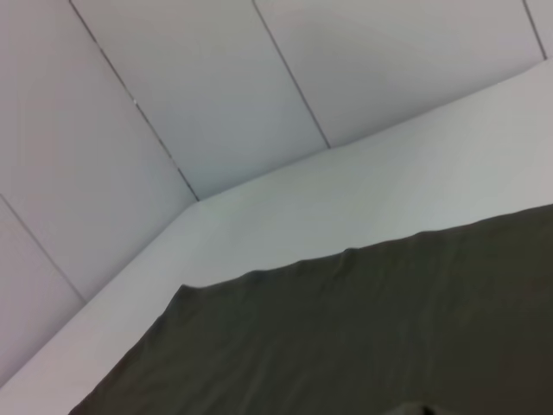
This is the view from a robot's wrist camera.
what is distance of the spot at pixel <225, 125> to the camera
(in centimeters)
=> 112.3
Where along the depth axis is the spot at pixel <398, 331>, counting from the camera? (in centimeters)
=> 40.8
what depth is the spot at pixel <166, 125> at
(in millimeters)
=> 1199
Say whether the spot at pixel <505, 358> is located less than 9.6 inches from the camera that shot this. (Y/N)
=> N
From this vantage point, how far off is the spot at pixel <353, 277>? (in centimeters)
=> 52.4
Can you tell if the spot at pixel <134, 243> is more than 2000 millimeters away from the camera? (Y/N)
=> N
